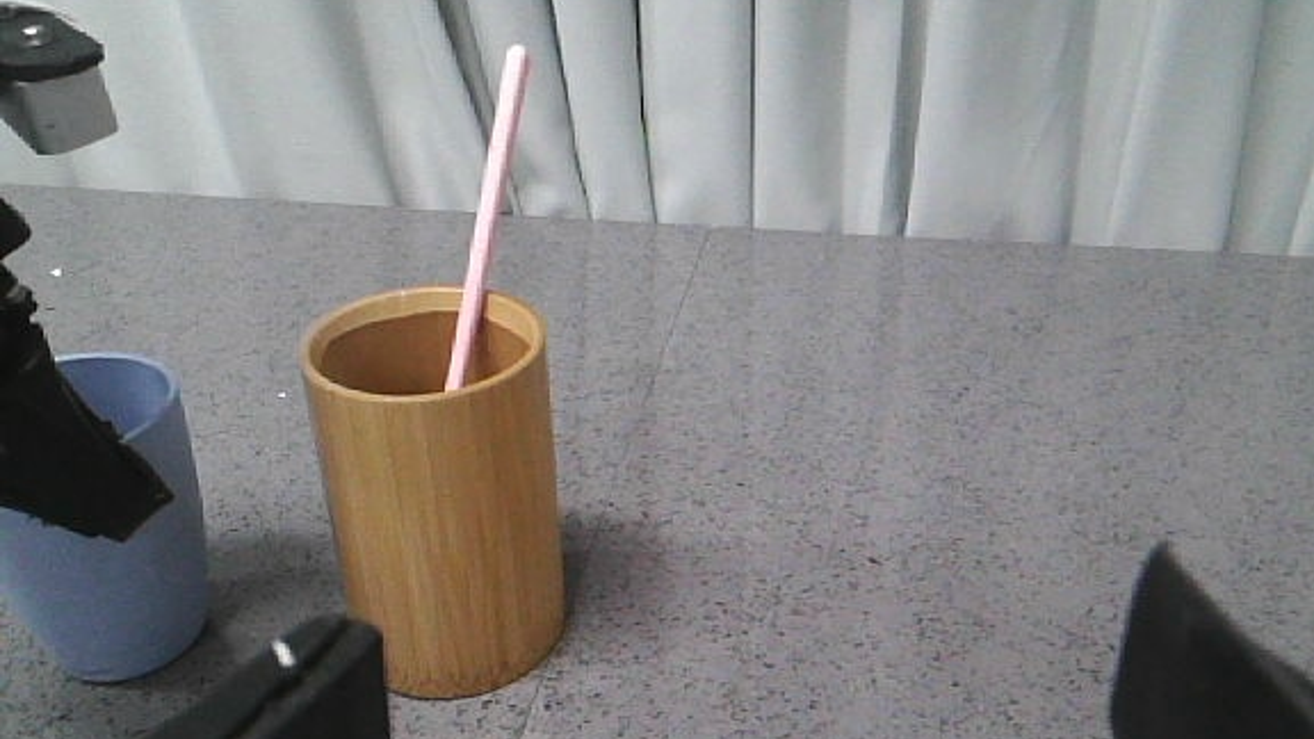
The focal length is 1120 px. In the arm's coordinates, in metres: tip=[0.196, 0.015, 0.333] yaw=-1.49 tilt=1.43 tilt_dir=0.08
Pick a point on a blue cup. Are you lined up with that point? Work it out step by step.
Blue cup: pixel (115, 605)
Spot straight below the gripper: below the picture
Gap right in the picture ~ -0.224 m
Gap up in the picture ~ 0.224 m
Picture right, in the arm's axes = (cos(yaw), sin(yaw)) = (cos(-1.49), sin(-1.49)) = (0.081, -0.997)
Picture up, in the arm's axes = (-sin(yaw), cos(yaw)) = (0.997, 0.081)
Move = gap right * picture right + gap up * picture up = -0.224 * (0.081, -0.997) + 0.224 * (0.997, 0.081) = (0.205, 0.241) m
Goal = tip + move = (0.196, 0.015) + (0.205, 0.241) = (0.401, 0.256) m
Length of the move = sqrt(0.205**2 + 0.241**2) = 0.316 m
Lined up (within 0.02 m)? 0.316 >= 0.02, so no
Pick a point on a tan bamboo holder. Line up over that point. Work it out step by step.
Tan bamboo holder: pixel (439, 475)
Spot straight below the gripper: below the picture
Gap right in the picture ~ -0.100 m
Gap up in the picture ~ 0.219 m
Picture right, in the arm's axes = (cos(yaw), sin(yaw)) = (cos(-1.49), sin(-1.49)) = (0.081, -0.997)
Picture up, in the arm's axes = (-sin(yaw), cos(yaw)) = (0.997, 0.081)
Move = gap right * picture right + gap up * picture up = -0.100 * (0.081, -0.997) + 0.219 * (0.997, 0.081) = (0.210, 0.117) m
Goal = tip + move = (0.196, 0.015) + (0.210, 0.117) = (0.406, 0.132) m
Length of the move = sqrt(0.210**2 + 0.117**2) = 0.240 m
Lined up before moving (within 0.02 m)? 0.240 >= 0.02, so no
